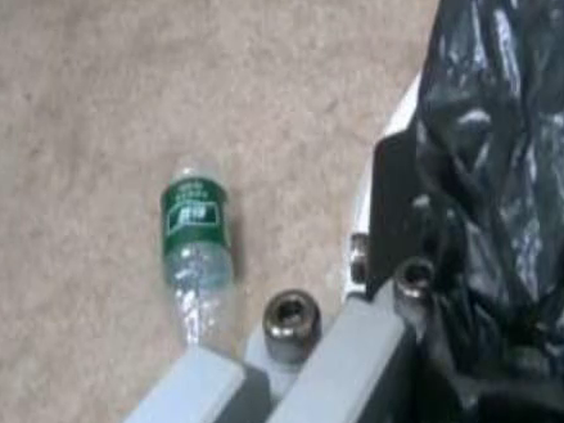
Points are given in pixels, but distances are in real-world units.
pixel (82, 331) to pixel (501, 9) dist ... 50.8 cm
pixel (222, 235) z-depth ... 52.2 cm
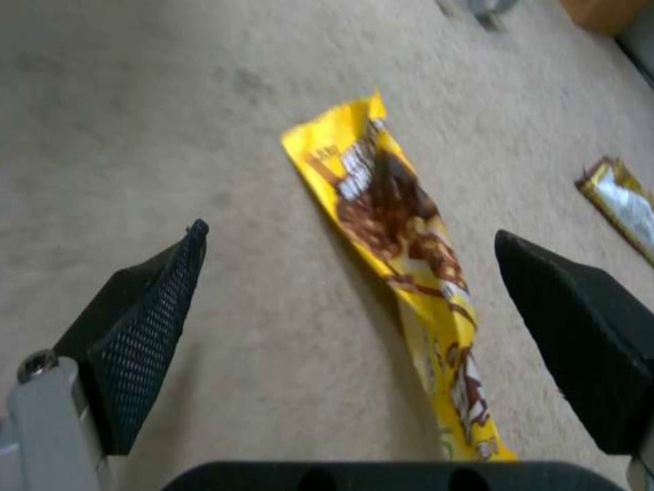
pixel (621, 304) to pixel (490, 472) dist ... 6.0 cm
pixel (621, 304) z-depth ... 8.2 cm
